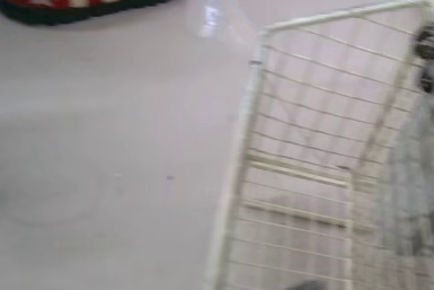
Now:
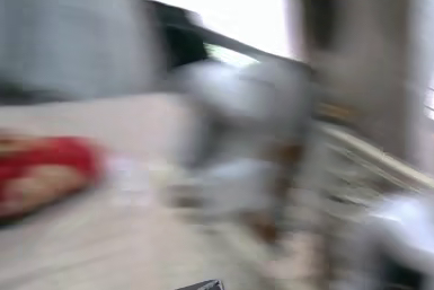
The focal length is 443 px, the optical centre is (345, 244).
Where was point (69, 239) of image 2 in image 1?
[110, 59]
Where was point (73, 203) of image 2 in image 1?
[126, 10]
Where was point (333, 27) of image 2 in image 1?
out of view
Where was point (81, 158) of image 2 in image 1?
out of view
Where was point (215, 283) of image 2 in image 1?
on the gripper
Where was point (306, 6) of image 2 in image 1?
out of view
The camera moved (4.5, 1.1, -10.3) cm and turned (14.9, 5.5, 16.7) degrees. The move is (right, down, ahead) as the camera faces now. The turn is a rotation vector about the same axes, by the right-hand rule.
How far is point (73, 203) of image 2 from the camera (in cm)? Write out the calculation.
Same point in image 1: (126, 10)
Lens distortion: small
Without the rotation = (126, 10) rotated by (-14.9, -5.5, -16.7) degrees = (49, 206)
Parallax in x = 49 - 73 = -24 px
Pixels from centre = 49 - 345 = -296 px
Depth = (focal length * move right - pixels from centre * move ahead) / parallax = (443 * 4.5 - (-296) * (-10.3)) / (-24) = (1993.5 - 3048.8) / (-24) = -1055.3 / (-24) = 44.0 cm
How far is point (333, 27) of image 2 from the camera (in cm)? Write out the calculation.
Same point in image 1: out of view, so can't triangulate
Depth by eye ≈ 21.4 cm
